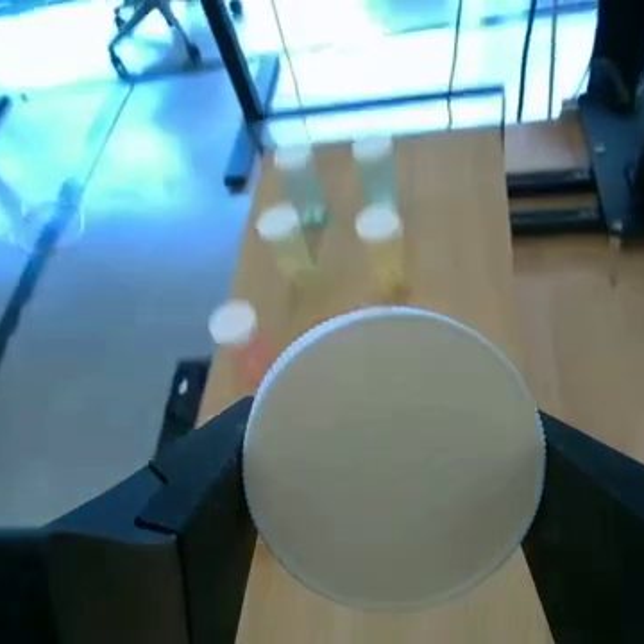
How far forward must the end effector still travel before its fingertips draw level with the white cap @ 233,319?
About 207 mm.
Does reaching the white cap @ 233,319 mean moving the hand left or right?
Left.
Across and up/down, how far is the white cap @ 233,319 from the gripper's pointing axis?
Left 69 mm, down 50 mm.
